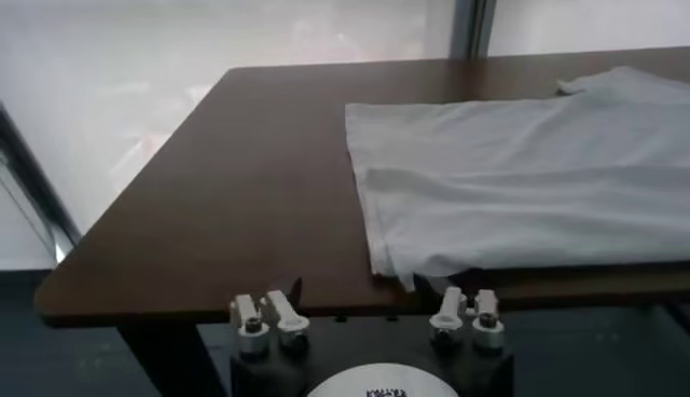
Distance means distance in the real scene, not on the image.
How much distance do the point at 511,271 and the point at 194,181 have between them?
12.33 inches

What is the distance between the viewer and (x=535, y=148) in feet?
1.265

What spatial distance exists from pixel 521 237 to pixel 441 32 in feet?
2.381

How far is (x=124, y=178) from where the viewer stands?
102.3 cm

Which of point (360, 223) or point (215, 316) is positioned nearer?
point (215, 316)

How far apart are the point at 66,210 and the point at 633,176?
4.481ft

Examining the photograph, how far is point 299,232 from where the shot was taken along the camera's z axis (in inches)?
12.01

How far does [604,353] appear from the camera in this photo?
0.967 metres

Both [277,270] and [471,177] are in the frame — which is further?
[471,177]

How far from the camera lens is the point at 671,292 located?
0.806ft

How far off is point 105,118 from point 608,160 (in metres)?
1.074

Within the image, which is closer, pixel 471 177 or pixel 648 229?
pixel 648 229

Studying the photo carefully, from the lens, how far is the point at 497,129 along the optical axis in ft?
1.426

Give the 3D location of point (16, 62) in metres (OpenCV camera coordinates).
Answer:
(-0.781, -0.325, 0.833)

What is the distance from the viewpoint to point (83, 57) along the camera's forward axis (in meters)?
0.834

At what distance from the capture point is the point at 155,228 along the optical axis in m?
0.315

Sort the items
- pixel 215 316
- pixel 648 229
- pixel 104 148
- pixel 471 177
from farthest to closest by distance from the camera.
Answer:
pixel 104 148
pixel 471 177
pixel 648 229
pixel 215 316

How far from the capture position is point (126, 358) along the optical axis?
3.399ft

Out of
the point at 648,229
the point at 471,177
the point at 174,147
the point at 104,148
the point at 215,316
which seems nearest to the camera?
the point at 215,316

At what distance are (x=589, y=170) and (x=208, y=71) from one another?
82.7 cm

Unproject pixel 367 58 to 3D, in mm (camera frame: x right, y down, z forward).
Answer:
(51, -348, 875)

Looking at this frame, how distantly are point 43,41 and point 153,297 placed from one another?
0.900 metres

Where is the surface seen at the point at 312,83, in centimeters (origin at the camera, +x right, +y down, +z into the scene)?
(-5.8, -19.6, 59.9)
